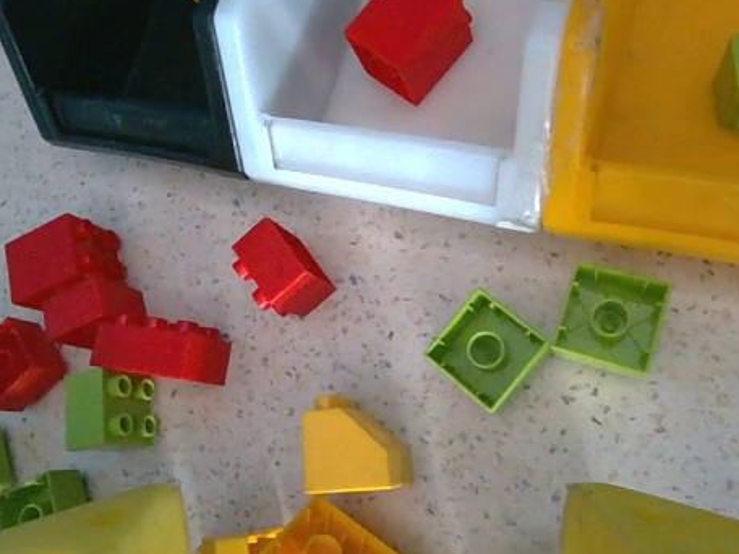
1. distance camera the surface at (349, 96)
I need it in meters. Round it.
Somewhere near 0.29 m.
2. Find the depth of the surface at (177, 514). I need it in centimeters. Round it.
Close to 9 cm.
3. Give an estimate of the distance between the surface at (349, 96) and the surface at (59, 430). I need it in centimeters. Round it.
About 21 cm apart.
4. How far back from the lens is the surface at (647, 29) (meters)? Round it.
It's about 0.25 m away.
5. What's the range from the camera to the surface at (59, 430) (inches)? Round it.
Around 12 in.
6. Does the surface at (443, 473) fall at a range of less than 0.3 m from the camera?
Yes.
